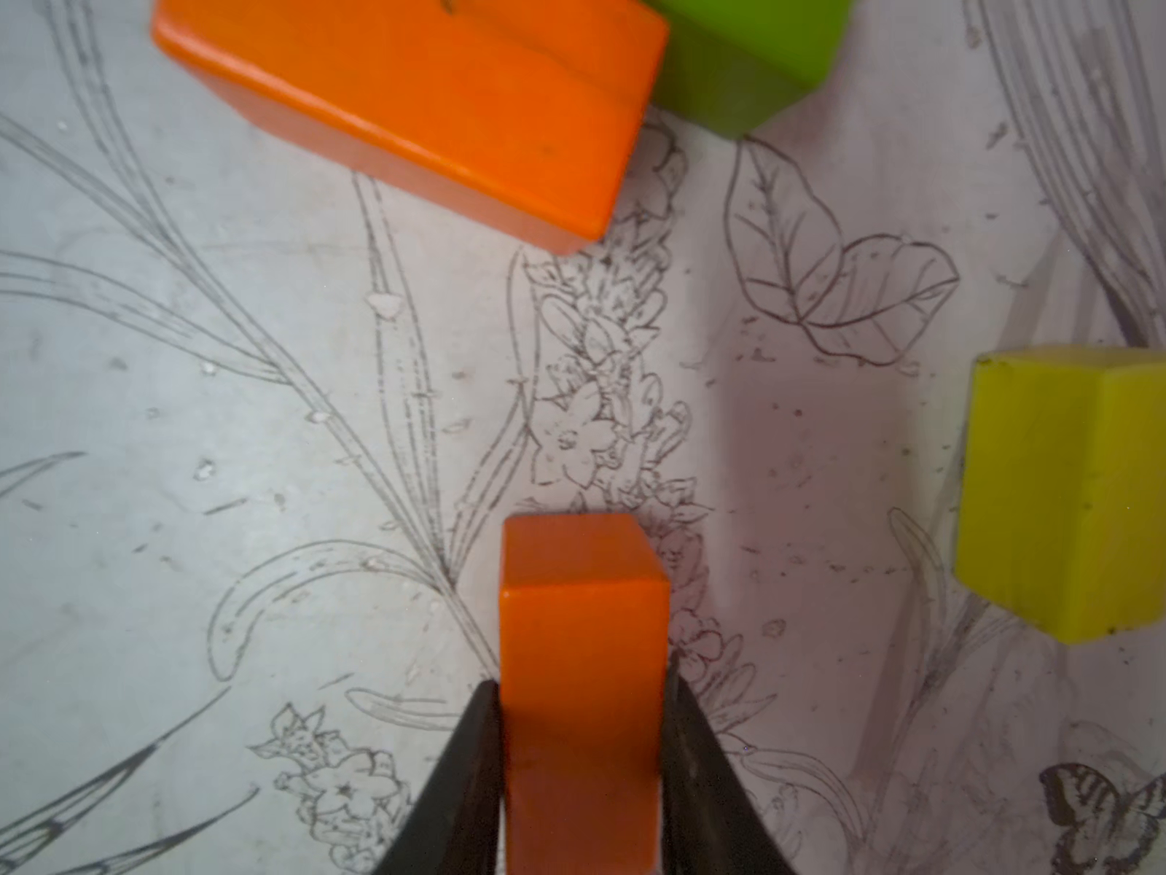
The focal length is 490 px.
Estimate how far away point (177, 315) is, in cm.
9.0
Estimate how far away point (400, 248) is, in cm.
9.5
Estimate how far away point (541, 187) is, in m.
0.07
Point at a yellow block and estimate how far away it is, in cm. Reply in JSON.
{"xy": [1084, 432], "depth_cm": 10.3}
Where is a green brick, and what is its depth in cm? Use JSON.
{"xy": [749, 56], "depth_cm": 7.4}
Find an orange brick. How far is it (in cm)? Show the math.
Pixel: (584, 585)
Endpoints: (501, 694), (662, 694)
Span in pixels = 662 − 501 = 161 px
Actual span ≈ 2.9 cm
Depth = focal length × actual span / span in pixels = 490 × 2.9 / 161 = 8.8 cm
